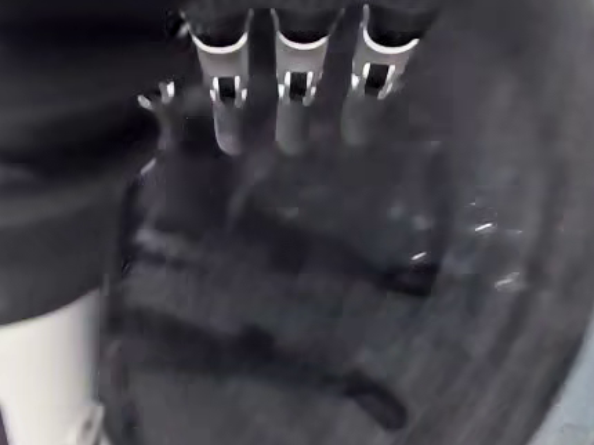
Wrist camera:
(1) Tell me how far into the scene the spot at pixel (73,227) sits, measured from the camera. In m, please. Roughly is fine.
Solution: Close to 0.06 m.
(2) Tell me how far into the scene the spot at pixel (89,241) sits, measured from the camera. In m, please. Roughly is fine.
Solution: Close to 0.07 m.
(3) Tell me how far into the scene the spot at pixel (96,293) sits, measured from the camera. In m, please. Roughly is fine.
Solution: Close to 0.08 m.
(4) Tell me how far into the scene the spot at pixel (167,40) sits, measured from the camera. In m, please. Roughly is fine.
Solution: Close to 0.06 m.
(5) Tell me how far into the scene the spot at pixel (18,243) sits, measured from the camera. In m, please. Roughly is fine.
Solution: Close to 0.06 m.
